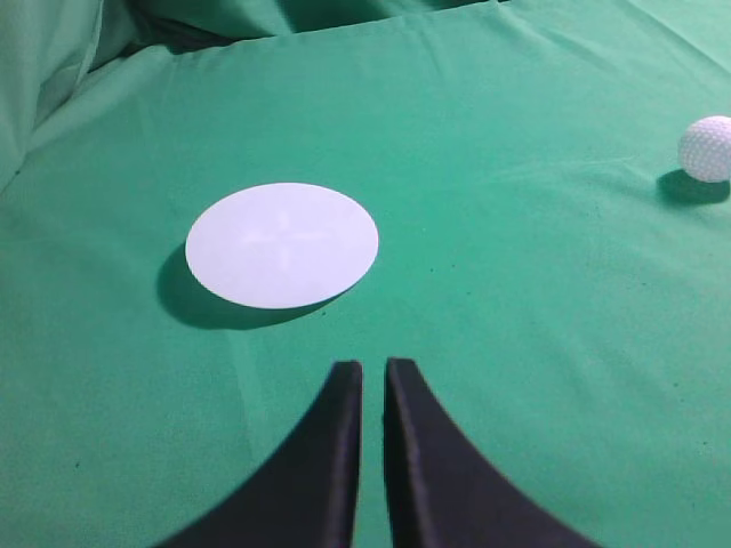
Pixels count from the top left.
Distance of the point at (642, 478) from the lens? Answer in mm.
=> ~221mm
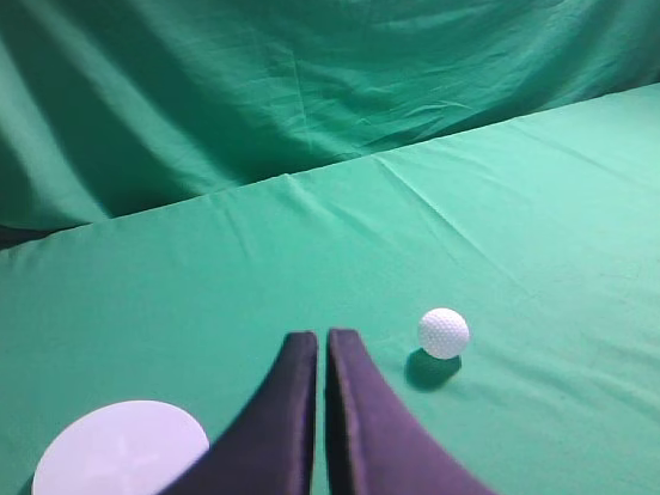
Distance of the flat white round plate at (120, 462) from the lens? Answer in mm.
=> ~422mm
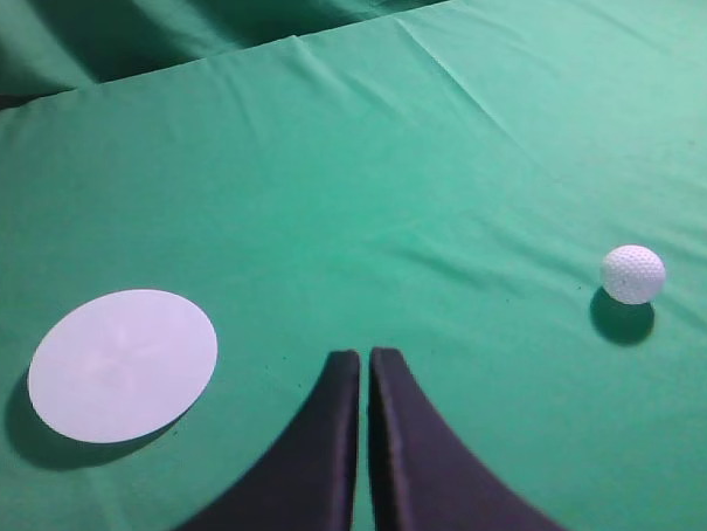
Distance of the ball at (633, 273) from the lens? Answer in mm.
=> ~380mm
